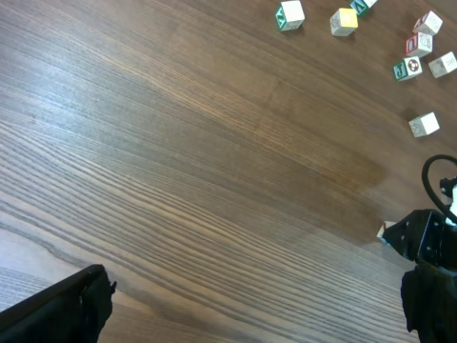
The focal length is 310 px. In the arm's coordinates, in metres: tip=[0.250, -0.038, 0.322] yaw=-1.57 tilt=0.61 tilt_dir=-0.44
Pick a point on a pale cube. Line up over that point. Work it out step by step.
Pale cube: at (289, 14)
Spot straight below the gripper: (188, 218)
Gap right in the image ~ 0.135 m
Gap up in the image ~ 0.297 m
Image right, in the arm's axes = (cos(yaw), sin(yaw)) = (cos(-1.57), sin(-1.57)) = (0.001, -1.000)
Image up, in the arm's axes = (-sin(yaw), cos(yaw)) = (1.000, 0.001)
Move = gap right * image right + gap up * image up = 0.135 * (0.001, -1.000) + 0.297 * (1.000, 0.001) = (0.297, -0.135) m
Goal = tip + move = (0.250, -0.038) + (0.297, -0.135) = (0.547, -0.173) m
Length of the move = sqrt(0.297**2 + (-0.135)**2) = 0.326 m
Lined up already (within 0.02 m)? 0.326 >= 0.02, so no
